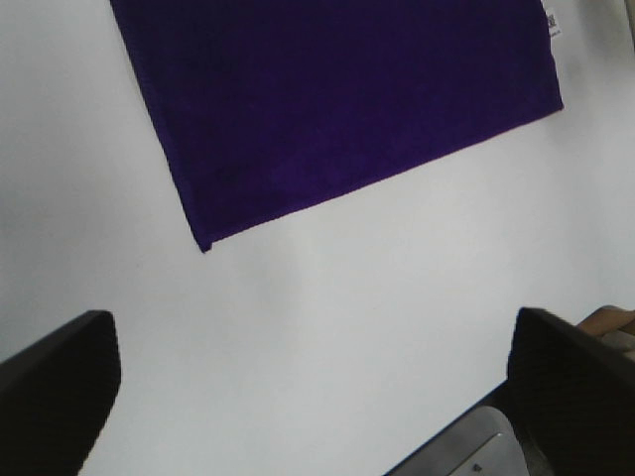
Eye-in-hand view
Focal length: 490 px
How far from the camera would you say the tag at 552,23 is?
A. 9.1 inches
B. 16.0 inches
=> B. 16.0 inches
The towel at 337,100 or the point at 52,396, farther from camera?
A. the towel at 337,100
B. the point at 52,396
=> A. the towel at 337,100
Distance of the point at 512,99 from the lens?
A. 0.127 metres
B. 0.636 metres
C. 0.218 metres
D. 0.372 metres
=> D. 0.372 metres
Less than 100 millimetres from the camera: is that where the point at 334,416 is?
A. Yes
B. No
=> B. No
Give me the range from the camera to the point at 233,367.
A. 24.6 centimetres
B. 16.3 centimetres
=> A. 24.6 centimetres
